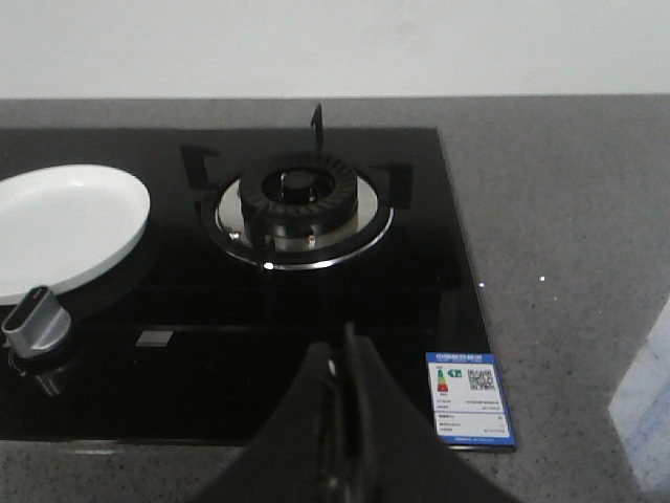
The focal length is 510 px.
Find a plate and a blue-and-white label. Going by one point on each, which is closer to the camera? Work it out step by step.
Plate: at (66, 230), depth ≈ 46.7 cm
Blue-and-white label: at (470, 398), depth ≈ 33.0 cm
Comparison: 33.0 < 46.7
Answer: blue-and-white label
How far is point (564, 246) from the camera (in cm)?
45.6
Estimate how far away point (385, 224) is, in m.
0.46
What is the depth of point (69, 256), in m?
0.44
